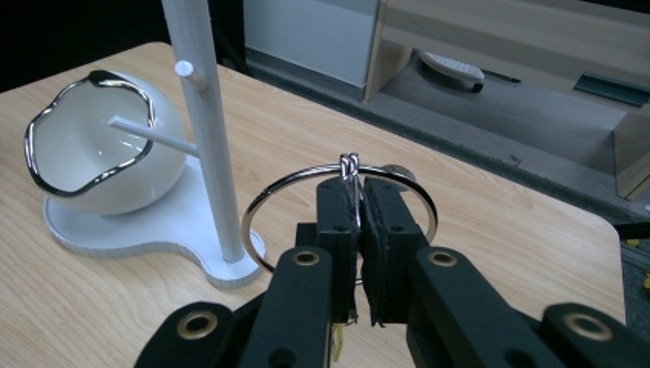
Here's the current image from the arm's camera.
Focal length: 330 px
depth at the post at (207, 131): 19.7 cm
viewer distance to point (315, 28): 154.9 cm
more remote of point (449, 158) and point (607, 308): point (449, 158)
